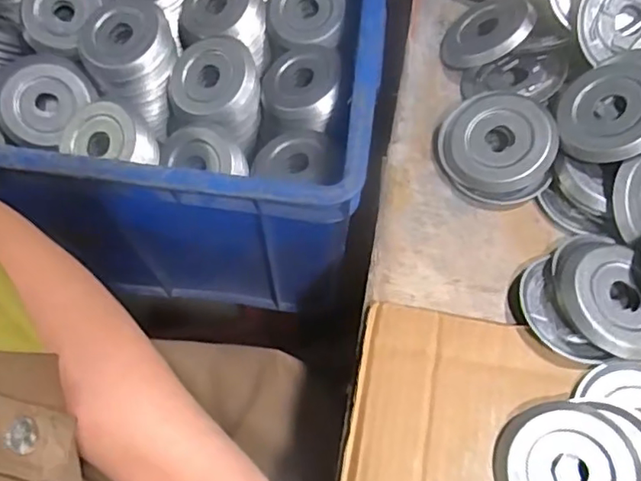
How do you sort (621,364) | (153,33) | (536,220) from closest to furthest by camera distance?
1. (621,364)
2. (536,220)
3. (153,33)

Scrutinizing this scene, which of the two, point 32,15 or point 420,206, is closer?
point 420,206

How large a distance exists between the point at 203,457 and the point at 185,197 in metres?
0.22

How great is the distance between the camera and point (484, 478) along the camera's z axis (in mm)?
371

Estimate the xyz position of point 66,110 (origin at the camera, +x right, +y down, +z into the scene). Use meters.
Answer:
(-0.241, -0.123, 0.572)

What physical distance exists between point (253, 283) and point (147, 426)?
13.18 inches

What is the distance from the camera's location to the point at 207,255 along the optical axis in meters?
0.58

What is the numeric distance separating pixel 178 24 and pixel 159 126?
11.0 cm

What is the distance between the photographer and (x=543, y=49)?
499 mm

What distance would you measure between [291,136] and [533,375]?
0.30 meters

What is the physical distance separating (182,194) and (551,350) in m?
0.29

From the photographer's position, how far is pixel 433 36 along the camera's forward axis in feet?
1.87

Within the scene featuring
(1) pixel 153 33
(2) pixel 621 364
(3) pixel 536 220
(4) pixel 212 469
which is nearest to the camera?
(4) pixel 212 469

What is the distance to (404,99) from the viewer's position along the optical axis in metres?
0.53

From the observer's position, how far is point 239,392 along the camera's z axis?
511mm

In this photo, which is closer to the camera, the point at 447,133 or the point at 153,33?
the point at 447,133

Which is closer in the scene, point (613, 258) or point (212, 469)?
point (212, 469)

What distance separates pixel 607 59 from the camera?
1.565 ft

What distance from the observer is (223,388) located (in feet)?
1.66

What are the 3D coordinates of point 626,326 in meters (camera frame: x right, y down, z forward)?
(0.208, 0.058, 0.391)

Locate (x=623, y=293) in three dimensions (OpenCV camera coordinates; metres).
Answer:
(0.217, 0.038, 0.414)

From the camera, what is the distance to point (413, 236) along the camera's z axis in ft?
1.50

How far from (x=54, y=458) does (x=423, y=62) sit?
451mm
